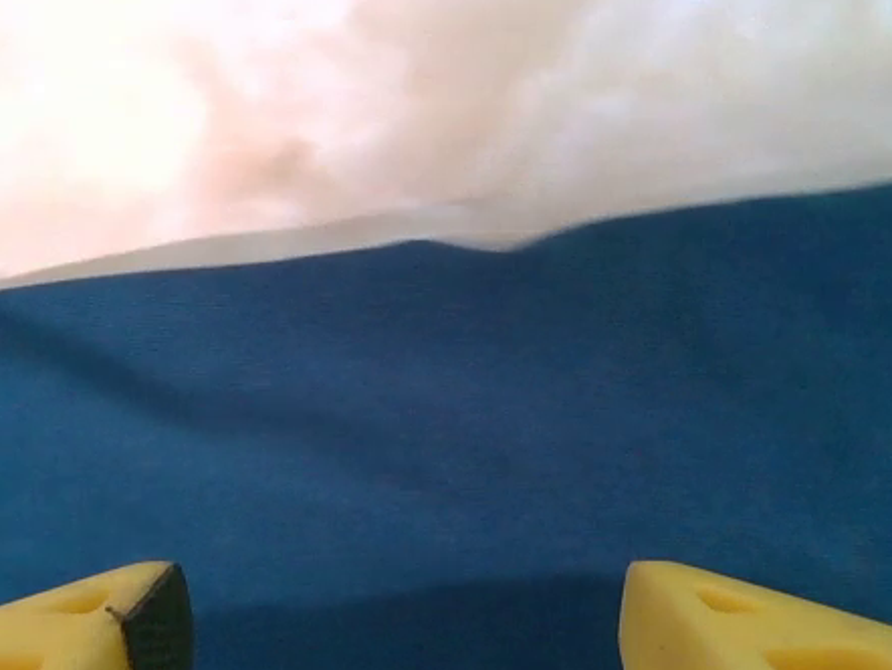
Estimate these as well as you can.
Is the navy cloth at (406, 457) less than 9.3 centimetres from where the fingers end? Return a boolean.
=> True
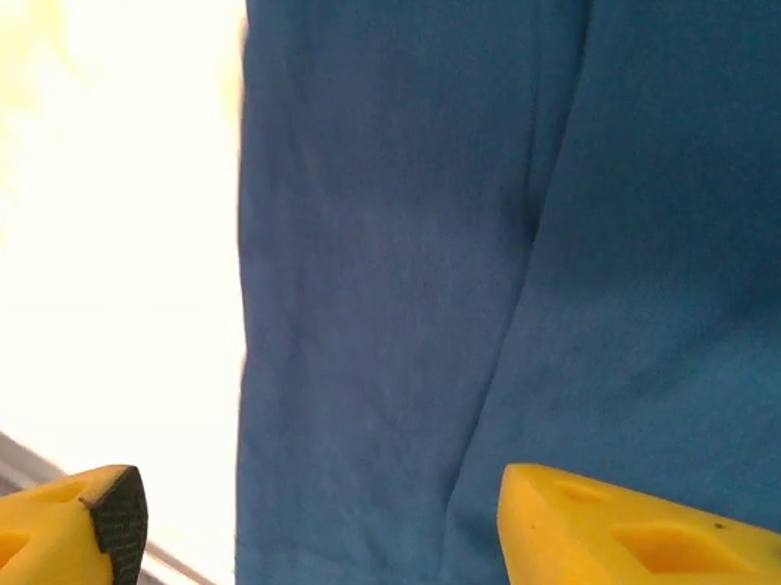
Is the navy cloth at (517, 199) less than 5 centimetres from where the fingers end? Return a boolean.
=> False
